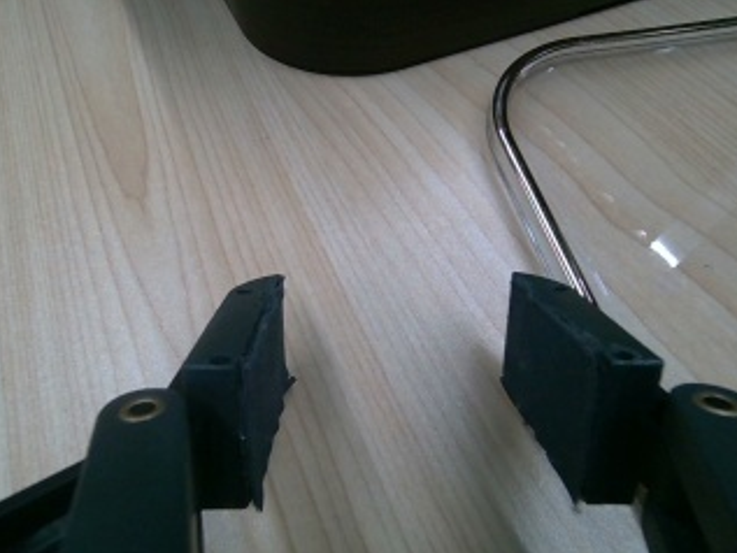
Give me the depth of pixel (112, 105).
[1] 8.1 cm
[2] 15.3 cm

2

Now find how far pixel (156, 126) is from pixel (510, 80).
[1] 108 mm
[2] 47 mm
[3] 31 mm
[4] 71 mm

1

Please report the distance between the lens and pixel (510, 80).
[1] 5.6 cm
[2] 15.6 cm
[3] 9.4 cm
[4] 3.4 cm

2

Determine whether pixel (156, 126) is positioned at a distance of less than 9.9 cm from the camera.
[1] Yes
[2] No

2

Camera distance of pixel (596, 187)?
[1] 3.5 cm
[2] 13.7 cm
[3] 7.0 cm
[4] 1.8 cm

2

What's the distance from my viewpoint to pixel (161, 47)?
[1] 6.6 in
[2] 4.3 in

1

